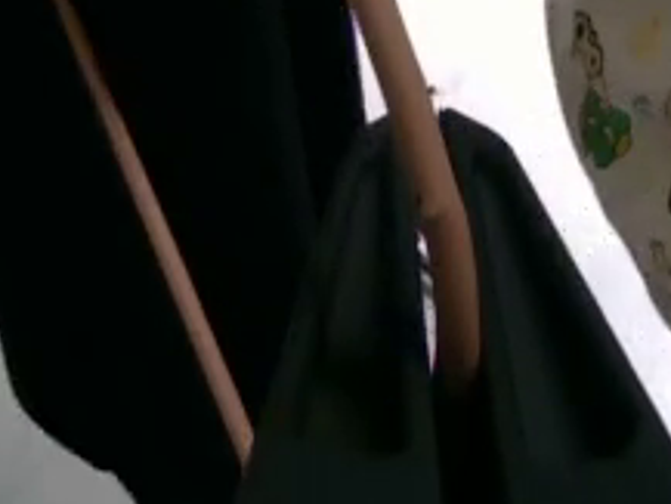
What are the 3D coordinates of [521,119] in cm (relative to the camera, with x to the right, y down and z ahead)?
(24.8, -17.7, 132.4)

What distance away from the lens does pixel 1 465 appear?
1.091 m

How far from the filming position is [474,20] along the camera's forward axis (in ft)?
4.588

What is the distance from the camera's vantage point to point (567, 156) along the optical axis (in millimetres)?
1297

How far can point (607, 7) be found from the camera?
485 mm

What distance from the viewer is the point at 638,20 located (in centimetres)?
47.3

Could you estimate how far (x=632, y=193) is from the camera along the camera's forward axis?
1.912 ft

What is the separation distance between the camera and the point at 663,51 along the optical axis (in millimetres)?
455

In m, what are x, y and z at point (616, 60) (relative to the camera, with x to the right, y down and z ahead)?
(0.136, -0.092, 0.477)

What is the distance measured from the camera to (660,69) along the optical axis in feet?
1.480

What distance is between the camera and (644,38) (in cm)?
46.7
